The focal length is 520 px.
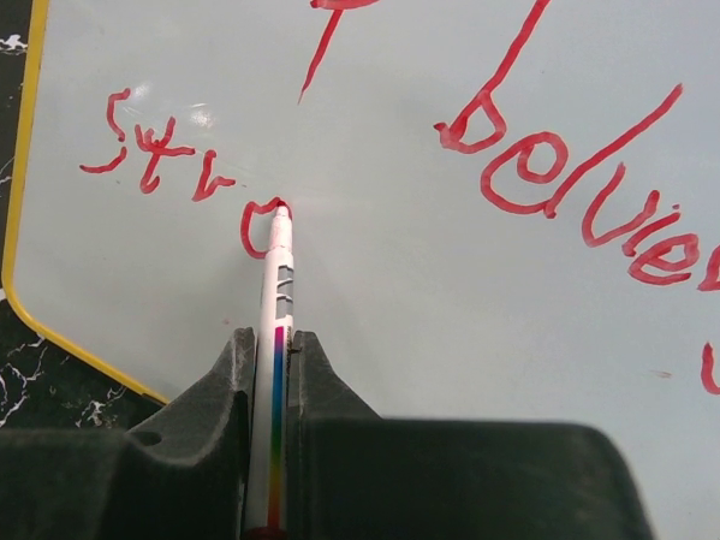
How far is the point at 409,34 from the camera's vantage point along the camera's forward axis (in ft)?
0.549

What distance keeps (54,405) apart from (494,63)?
0.268 metres

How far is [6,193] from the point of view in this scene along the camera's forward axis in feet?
0.988

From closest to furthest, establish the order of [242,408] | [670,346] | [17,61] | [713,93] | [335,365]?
[242,408], [713,93], [670,346], [335,365], [17,61]

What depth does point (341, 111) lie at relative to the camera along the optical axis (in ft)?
0.592

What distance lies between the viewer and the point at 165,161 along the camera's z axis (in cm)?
20.2

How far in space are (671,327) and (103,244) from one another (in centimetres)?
22.5

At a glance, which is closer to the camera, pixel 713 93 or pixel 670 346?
pixel 713 93

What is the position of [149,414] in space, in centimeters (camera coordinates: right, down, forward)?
(-11.6, 8.0, 27.6)

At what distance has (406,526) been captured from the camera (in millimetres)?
30

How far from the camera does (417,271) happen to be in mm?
197

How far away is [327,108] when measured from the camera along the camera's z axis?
0.181 m

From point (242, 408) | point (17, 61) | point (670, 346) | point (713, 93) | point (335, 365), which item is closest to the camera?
point (242, 408)

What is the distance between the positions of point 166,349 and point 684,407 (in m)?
0.212

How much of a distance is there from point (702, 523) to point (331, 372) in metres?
0.191

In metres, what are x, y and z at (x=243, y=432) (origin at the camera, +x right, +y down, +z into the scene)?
(-0.018, 0.025, 0.080)

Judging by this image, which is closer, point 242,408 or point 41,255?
point 242,408

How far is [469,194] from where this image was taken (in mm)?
182

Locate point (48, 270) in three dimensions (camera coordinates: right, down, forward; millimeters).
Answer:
(-151, 0, 238)

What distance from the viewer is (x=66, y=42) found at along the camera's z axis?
191 millimetres

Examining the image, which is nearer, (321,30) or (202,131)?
(321,30)

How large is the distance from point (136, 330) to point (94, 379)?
63mm

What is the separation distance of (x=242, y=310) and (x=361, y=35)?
11.8 cm
